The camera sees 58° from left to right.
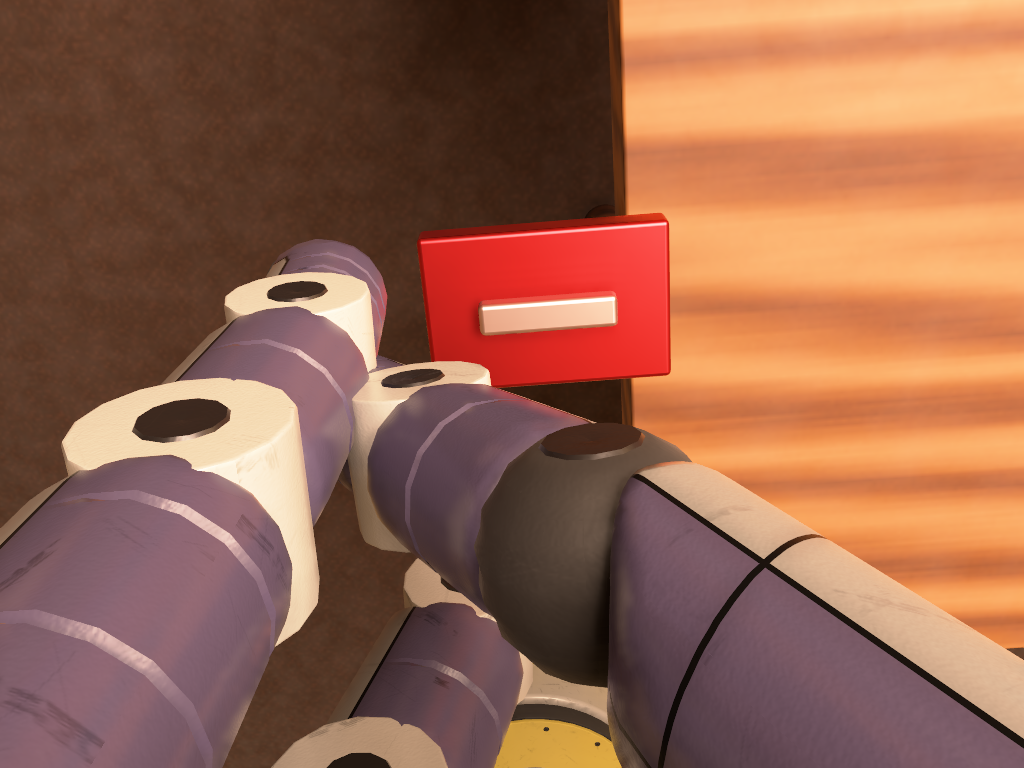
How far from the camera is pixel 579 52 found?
1.152 m

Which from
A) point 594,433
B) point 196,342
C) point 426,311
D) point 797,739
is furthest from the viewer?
point 196,342

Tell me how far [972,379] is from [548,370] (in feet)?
0.783

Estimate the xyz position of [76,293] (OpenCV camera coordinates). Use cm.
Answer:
(-60.3, -12.5, 127.3)

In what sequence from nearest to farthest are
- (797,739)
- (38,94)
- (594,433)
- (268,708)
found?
1. (797,739)
2. (594,433)
3. (38,94)
4. (268,708)

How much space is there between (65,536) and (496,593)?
1.78 inches

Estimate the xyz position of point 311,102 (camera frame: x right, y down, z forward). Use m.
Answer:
(-0.256, -0.359, 1.174)

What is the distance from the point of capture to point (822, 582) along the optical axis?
7.9 centimetres

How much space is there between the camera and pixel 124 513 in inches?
3.66

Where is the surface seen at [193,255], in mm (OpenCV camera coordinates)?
(-434, -175, 1253)

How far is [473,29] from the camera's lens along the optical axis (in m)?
1.140

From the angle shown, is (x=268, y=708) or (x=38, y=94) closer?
(x=38, y=94)

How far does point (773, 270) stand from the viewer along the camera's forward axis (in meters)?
0.431

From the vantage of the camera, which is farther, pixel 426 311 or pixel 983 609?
pixel 983 609

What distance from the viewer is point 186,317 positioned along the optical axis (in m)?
1.288

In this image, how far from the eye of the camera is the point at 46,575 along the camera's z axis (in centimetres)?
8.3

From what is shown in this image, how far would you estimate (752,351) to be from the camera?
0.447 m

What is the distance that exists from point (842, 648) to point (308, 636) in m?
1.529

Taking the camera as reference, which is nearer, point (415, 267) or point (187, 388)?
point (187, 388)

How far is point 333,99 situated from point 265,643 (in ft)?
3.804

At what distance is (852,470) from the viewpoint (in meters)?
0.473

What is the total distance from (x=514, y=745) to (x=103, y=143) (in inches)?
40.54

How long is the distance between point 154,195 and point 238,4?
0.272 m
